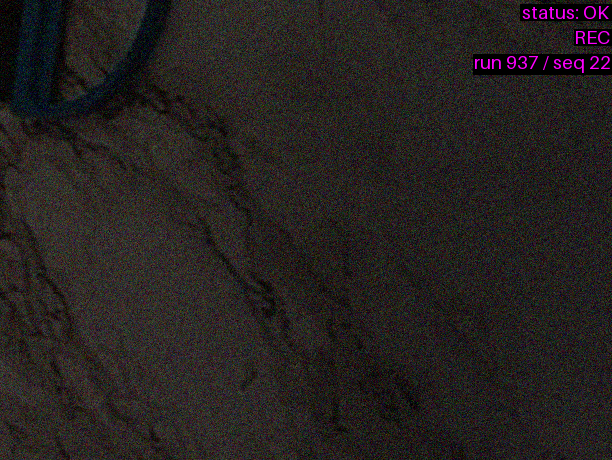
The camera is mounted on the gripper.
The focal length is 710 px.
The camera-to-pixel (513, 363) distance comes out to 0.150 meters.
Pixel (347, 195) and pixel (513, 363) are 0.054 meters apart.
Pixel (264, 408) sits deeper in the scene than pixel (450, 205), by 0.025 meters.
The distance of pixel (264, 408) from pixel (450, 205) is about 0.070 meters.
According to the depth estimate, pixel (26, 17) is 0.192 meters from the camera.
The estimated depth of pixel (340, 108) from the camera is 0.162 meters.
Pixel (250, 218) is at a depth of 0.175 meters.
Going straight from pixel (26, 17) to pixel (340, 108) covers 0.101 meters.
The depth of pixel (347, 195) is 0.164 meters.
